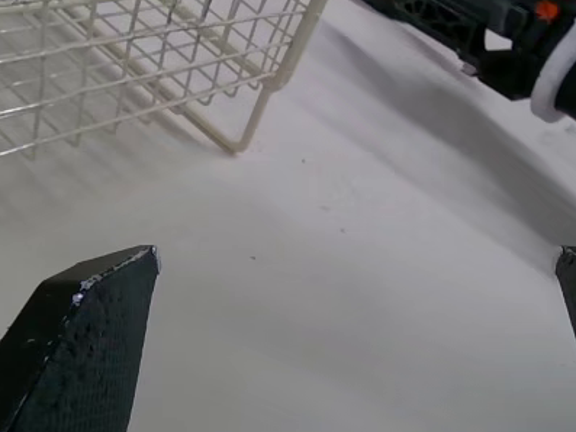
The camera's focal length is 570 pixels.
### Depth estimate for the surface at (64, 237), please. Reply in plain English.
The camera is separated from the surface at (64, 237) by 173 millimeters.

### Camera-to-surface at (356, 212) range? Reply in plain English.
From the viewpoint of this photo, the surface at (356, 212) is 242 millimeters away.

### From where this photo was taken, how far away is the surface at (38, 228)? Reply in plain English.
The range from the camera to the surface at (38, 228) is 171 millimeters.

### Tell me the distance from the viewpoint to the surface at (319, 384). Reply in plain English.
The camera depth at the surface at (319, 384) is 171 millimeters.

### Estimate the real-world distance between the surface at (38, 228) and the surface at (356, 212). Reply in plain English.
The surface at (356, 212) lies at a distance from the surface at (38, 228) of about 125 millimeters.

### Can you tell how far the surface at (79, 235) is from the camera? Reply in plain English.
The camera's distance to the surface at (79, 235) comes out to 175 millimeters.

